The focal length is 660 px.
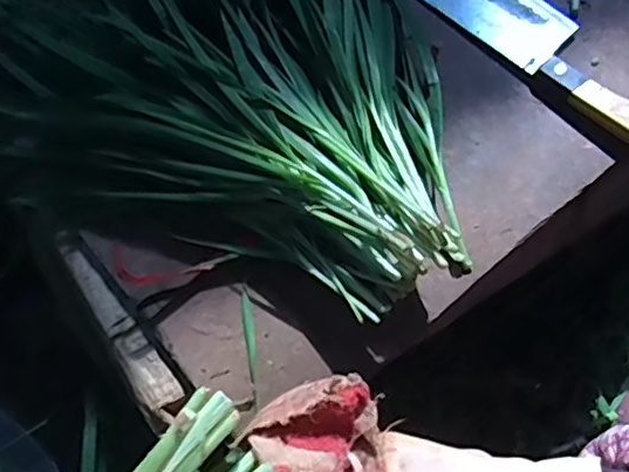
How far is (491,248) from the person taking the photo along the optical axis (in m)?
0.478

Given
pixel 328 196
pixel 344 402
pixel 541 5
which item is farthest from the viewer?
pixel 541 5

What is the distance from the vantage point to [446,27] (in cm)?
55.5

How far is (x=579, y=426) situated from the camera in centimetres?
70.0

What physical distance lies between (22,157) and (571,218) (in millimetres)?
524

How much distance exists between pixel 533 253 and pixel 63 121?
46.5cm

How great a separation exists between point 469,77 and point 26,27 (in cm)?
36.7

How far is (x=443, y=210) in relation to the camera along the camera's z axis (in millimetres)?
481

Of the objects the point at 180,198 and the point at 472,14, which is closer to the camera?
the point at 180,198

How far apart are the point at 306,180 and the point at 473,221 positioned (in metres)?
0.136

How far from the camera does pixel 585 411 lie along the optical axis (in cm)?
71.2

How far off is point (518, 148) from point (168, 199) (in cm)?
26.9

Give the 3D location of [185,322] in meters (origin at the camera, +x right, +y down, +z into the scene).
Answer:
(-0.090, 0.063, 0.499)

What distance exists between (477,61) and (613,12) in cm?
12.9

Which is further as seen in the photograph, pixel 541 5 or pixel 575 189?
pixel 541 5

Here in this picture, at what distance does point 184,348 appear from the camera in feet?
1.614

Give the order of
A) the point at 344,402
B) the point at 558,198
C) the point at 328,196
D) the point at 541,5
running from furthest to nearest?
the point at 541,5 → the point at 558,198 → the point at 328,196 → the point at 344,402

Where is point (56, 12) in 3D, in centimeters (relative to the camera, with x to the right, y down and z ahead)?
(-20.7, -18.5, 59.0)

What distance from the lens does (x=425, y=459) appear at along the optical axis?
0.322 metres

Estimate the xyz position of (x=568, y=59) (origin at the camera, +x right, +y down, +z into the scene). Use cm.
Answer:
(21.6, -15.0, 53.3)

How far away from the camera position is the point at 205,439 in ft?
0.983

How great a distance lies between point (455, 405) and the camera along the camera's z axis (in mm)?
704

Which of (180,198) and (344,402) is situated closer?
(344,402)
